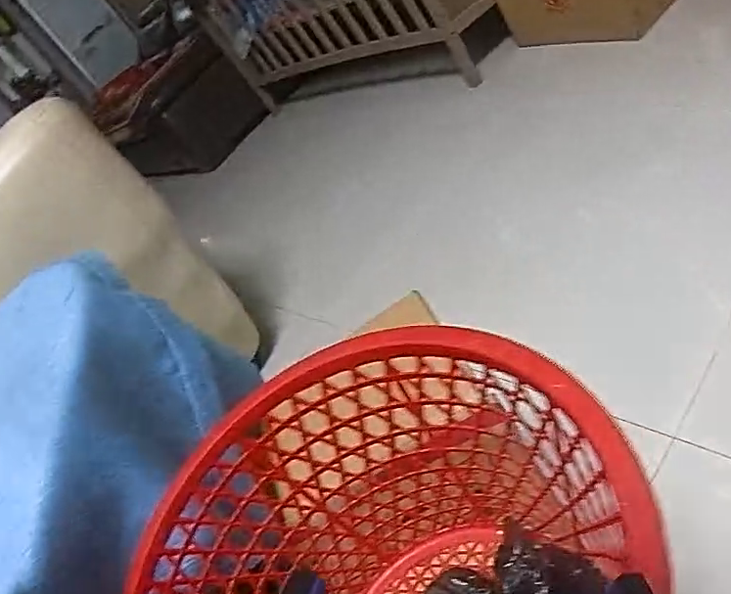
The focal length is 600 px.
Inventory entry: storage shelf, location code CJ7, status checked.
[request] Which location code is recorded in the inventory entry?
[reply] Location code CJ7.
[request] What's the depth of the red basket at 256,517 in this frame?
[reply] Somewhere near 0.30 metres.
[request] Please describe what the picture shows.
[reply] The picture shows an open red plastic lattice basket with something black and shiny inside it, beside a draped blue cloth and a beige object, on a pale tiled floor with a slatted piece of furniture and cardboard in the background.
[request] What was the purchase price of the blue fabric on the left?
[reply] The photo does not allow me to tell the price of the blue fabric.
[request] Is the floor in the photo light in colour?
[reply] Yes, the floor is light in colour.
[request] Who is nearer to the camera, pixel 247,5 or pixel 506,195?
[reply] Pretty sure it's pixel 506,195.
[request] Compare the depth of pixel 470,250 and pixel 556,60; which is closer to the camera?
[reply] Pixel 470,250 is closest.
